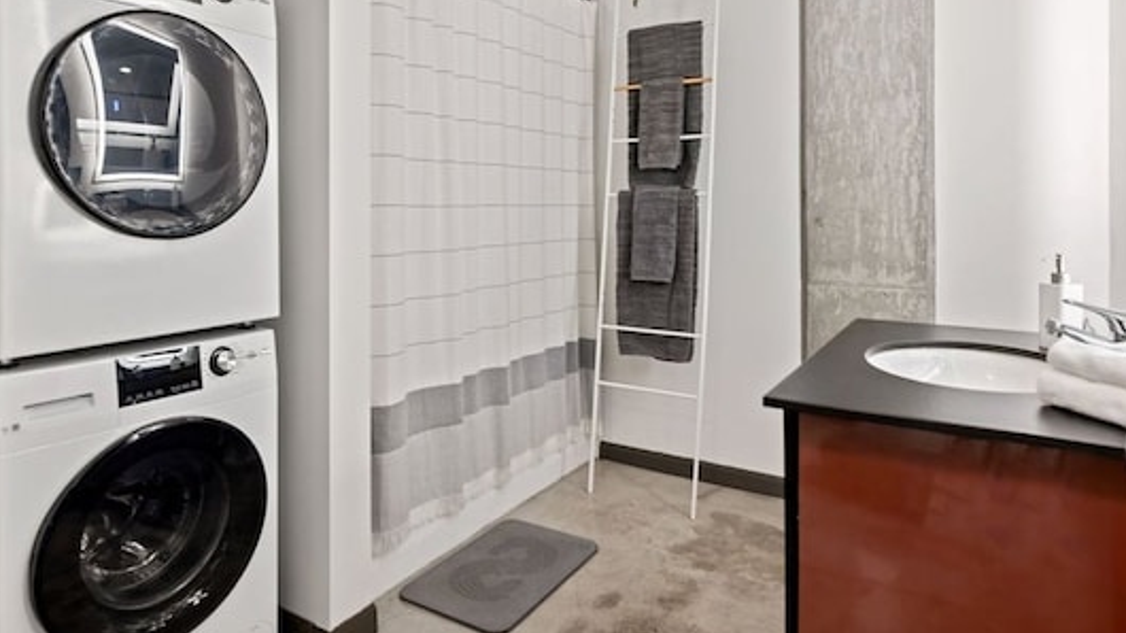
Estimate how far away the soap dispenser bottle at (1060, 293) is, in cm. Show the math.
Endpoints: (1056, 253), (1053, 341)
Real span ≈ 21.1 cm
Span in pixels = √((1056 - 1053)² + (341 - 253)²) = 88 px
Focal length ≈ 710 px
Depth = focal length · real span / span in pixels = 710 · 21.1 / 88 = 170.2 cm
